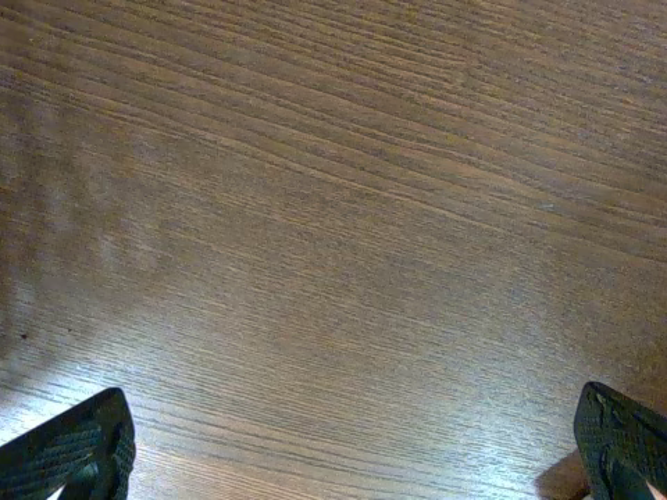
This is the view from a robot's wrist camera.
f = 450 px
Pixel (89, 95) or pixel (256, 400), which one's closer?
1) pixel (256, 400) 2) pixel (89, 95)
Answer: 2) pixel (89, 95)
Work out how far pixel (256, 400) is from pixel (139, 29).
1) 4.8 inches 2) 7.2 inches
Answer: 2) 7.2 inches
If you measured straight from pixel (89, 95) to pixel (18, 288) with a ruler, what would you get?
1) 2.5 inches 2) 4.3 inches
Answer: 2) 4.3 inches
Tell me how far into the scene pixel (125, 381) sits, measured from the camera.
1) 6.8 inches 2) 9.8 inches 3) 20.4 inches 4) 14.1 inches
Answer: 2) 9.8 inches
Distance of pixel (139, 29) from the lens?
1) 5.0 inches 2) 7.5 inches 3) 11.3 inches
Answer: 2) 7.5 inches
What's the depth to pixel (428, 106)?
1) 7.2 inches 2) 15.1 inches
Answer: 1) 7.2 inches
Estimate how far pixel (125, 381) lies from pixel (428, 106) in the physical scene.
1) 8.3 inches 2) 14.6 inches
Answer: 1) 8.3 inches
